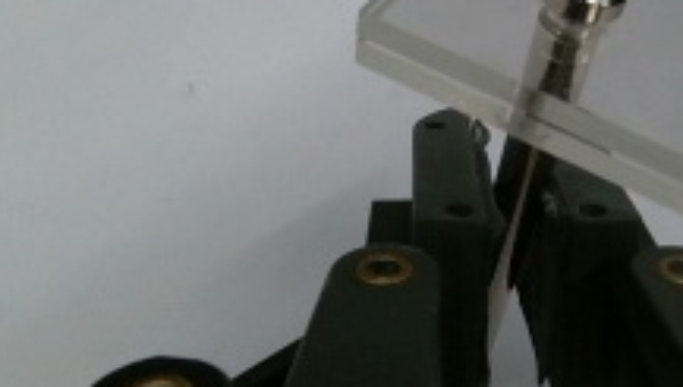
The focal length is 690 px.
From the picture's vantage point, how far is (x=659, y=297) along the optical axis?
2.57 inches

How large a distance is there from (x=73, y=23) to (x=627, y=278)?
137 mm

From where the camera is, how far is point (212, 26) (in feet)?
0.523

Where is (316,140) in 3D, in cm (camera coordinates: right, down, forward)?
(-0.4, -1.1, 14.2)

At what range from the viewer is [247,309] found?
124 mm

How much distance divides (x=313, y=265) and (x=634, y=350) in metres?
0.067

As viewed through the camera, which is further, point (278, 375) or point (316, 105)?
point (316, 105)

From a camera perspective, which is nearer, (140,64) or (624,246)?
(624,246)

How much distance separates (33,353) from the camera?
123mm

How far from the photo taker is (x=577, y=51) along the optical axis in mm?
82

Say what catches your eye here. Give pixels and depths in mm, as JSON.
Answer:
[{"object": "metal pin", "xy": [561, 48], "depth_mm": 83}]

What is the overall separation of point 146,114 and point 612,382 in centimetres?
10.7

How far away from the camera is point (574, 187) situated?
8.4cm

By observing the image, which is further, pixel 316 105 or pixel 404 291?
pixel 316 105

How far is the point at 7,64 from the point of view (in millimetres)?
157

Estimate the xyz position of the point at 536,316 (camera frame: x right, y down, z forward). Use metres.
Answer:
(0.026, 0.016, 0.087)

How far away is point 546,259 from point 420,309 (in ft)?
0.081

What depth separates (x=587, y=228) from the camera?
7.6cm
